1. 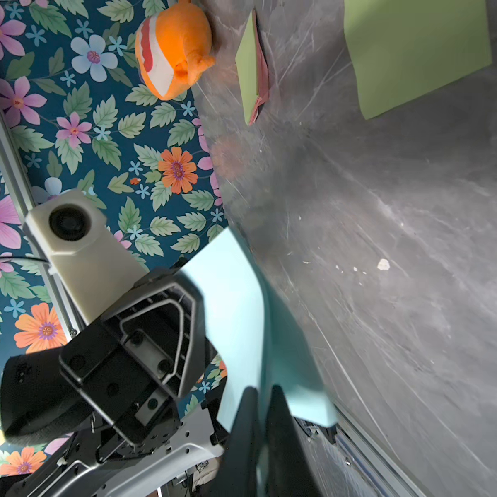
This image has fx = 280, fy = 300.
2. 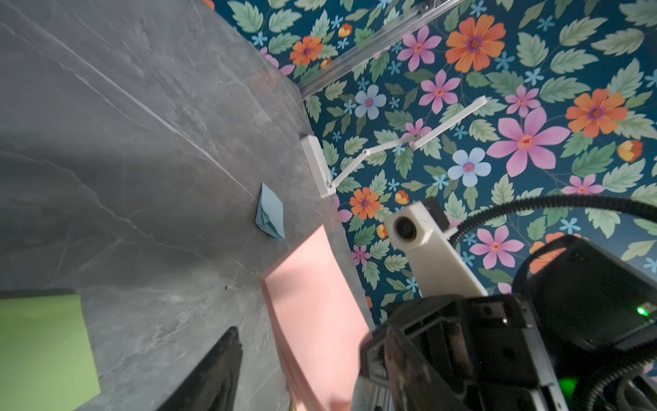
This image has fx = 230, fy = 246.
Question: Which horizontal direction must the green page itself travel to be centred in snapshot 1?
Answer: left

